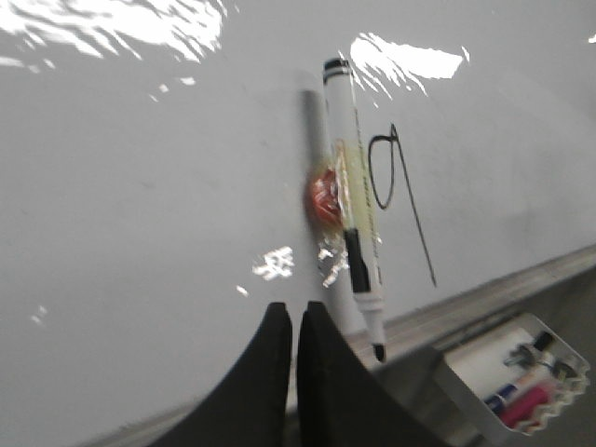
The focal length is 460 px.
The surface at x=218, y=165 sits 19.9 centimeters from the camera.
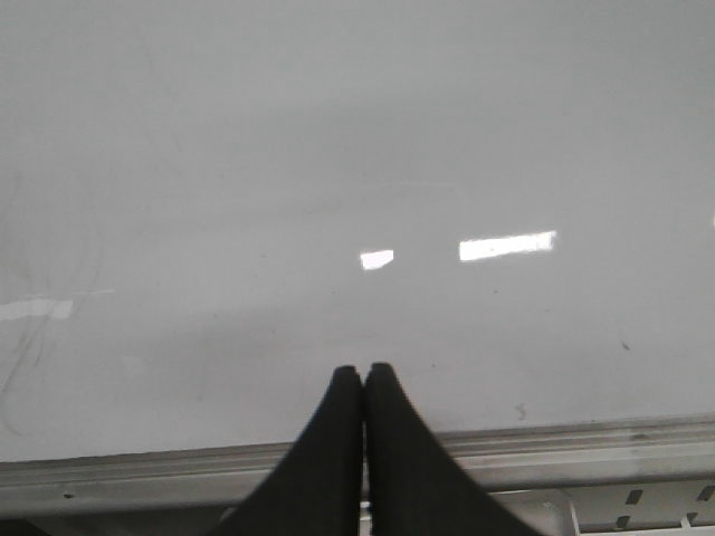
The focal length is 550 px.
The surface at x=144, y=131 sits 19.3 centimeters from the camera.
